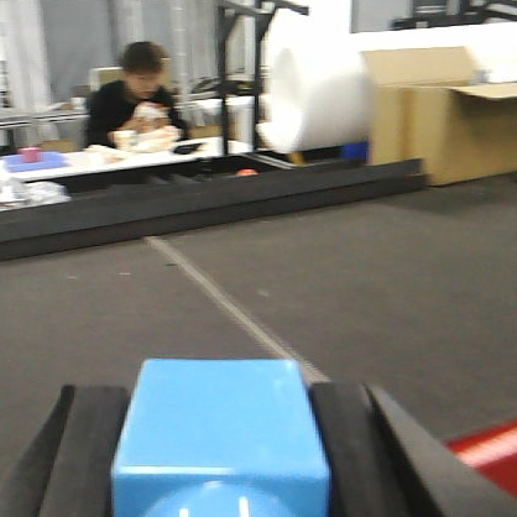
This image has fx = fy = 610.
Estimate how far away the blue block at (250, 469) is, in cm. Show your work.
Physical span ~ 2.9 cm
Edge pixels: (113, 469), (328, 469)
Span in the image = 328 - 113 = 215 px
Distance = focal length * physical span / span in the image = 610 * 2.9 / 215 = 8.2 cm
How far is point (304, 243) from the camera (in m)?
1.236
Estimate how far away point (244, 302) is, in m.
0.981
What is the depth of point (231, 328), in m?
0.886
